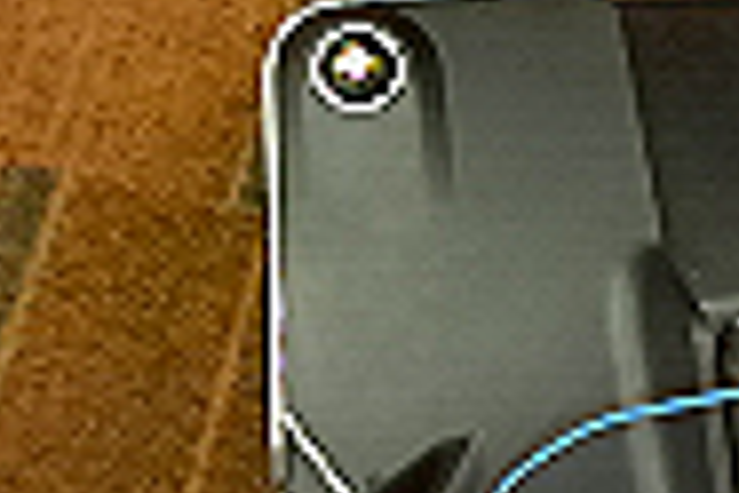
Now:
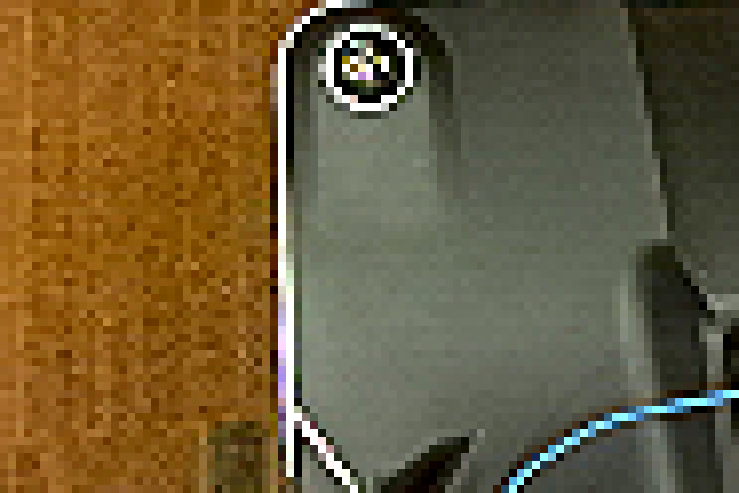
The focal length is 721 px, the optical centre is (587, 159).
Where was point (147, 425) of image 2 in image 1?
[127, 253]
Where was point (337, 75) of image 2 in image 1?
moved
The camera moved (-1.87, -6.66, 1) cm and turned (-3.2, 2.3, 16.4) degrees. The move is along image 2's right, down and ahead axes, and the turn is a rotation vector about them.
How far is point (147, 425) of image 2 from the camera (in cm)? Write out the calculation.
In image 1: (127, 253)
Lens distortion: small
Without the rotation = (127, 253) rotated by (3.2, -2.3, -16.4) degrees = (132, 346)
Shift in y = 346 − 425 = -79 px
Pixels from centre = 346 − 159 = 187 px
Depth = (focal length × move down − pixels from centre × move ahead) / shift = (721 × (-6.66) − 187 × 1) / (-79) = (-4801.86 − 187) / (-79) = -4988.86 / (-79) = 63.2 cm
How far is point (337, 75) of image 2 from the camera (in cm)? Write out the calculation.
In image 1: it moved, so can't triangulate
Depth by eye ≈ 43.8 cm
